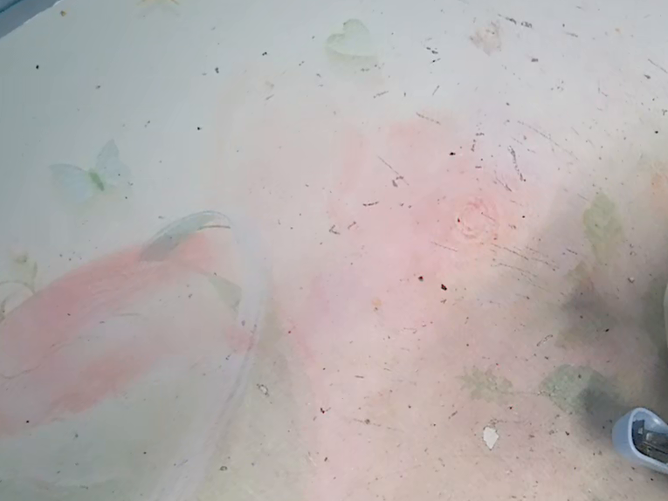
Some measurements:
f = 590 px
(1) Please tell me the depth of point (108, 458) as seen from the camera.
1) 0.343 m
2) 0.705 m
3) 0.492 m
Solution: 1) 0.343 m
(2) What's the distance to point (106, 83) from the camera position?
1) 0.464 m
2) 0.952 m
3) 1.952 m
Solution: 1) 0.464 m
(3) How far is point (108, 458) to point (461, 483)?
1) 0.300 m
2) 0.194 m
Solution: 2) 0.194 m
